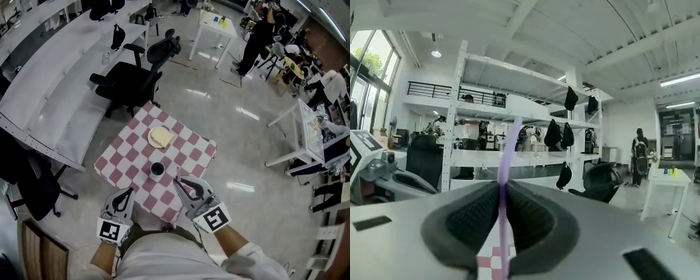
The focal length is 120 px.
What's the z-distance of the surface at [548, 30] from the camera? Reply in plain English. Estimated at 1.46 m.
What's the z-distance of the surface at [573, 27] from the camera? Reply in plain English. Estimated at 1.39 m.
What's the z-distance of the surface at [420, 144] from the camera? Reply in plain English. Estimated at 1.02 m.
What's the z-distance of the surface at [614, 109] from the camera? Reply in plain English. Estimated at 4.26 m.
